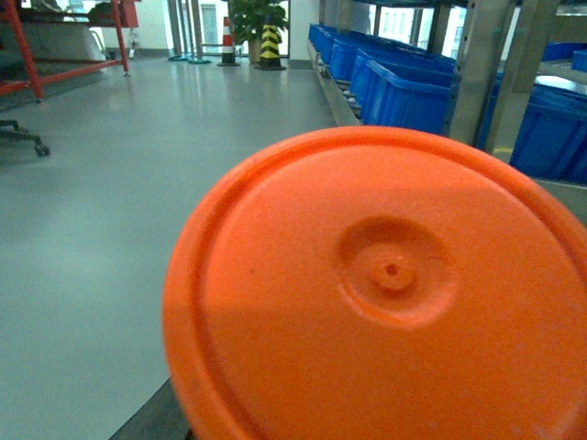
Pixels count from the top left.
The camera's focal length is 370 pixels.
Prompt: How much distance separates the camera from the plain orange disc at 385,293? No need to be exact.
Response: around 7 cm

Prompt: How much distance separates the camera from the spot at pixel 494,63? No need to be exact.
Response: around 65 cm

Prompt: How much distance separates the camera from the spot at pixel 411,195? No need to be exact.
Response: around 8 cm

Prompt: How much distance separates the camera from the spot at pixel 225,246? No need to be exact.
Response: around 8 cm

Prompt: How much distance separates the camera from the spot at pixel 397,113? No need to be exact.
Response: around 81 cm

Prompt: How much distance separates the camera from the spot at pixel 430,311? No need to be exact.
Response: around 7 cm

